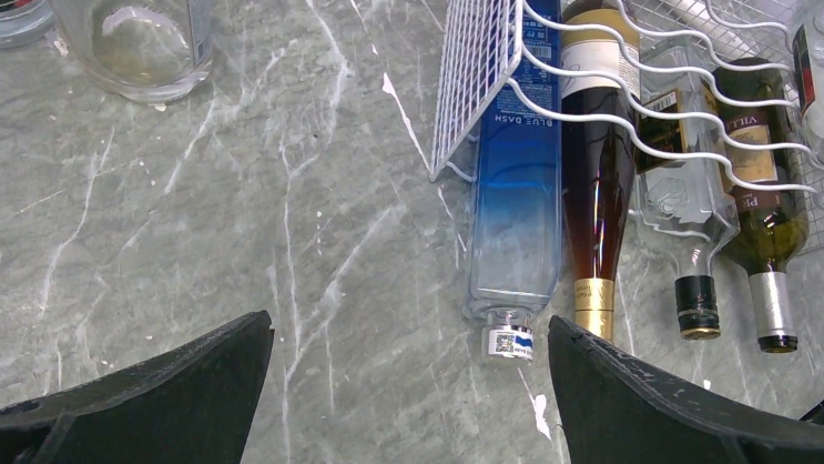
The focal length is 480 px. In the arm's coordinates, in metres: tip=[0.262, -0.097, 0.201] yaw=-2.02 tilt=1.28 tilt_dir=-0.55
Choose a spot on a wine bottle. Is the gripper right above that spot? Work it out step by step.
Wine bottle: at (770, 239)
Spot straight below the gripper: (325, 394)
Offset right in the image ≈ 0.374 m
Offset up in the image ≈ 0.148 m
Image right, in the arm's axes = (cos(yaw), sin(yaw)) = (cos(-2.02), sin(-2.02)) = (-0.434, -0.901)
Image up, in the arm's axes = (-sin(yaw), cos(yaw)) = (0.901, -0.434)
Move = offset right · image right + offset up · image up = 0.374 · (-0.434, -0.901) + 0.148 · (0.901, -0.434) = (-0.029, -0.401) m
Target = tip + move = (0.262, -0.097) + (-0.029, -0.401) = (0.233, -0.498) m
Distance to move = √((-0.029)² + (-0.401)²) = 0.402 m
Lined up (within 0.02 m)? 0.402 ≥ 0.02, so no
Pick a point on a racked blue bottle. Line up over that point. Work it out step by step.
Racked blue bottle: at (518, 222)
Spot straight below the gripper: (325, 394)
Offset right in the image ≈ 0.109 m
Offset up in the image ≈ 0.110 m
Image right, in the arm's axes = (cos(yaw), sin(yaw)) = (cos(-2.02), sin(-2.02)) = (-0.434, -0.901)
Image up, in the arm's axes = (-sin(yaw), cos(yaw)) = (0.901, -0.434)
Move = offset right · image right + offset up · image up = 0.109 · (-0.434, -0.901) + 0.110 · (0.901, -0.434) = (0.052, -0.146) m
Target = tip + move = (0.262, -0.097) + (0.052, -0.146) = (0.314, -0.243) m
Distance to move = √(0.052² + (-0.146)²) = 0.155 m
Already lined up (within 0.02 m)? 0.155 ≥ 0.02, so no
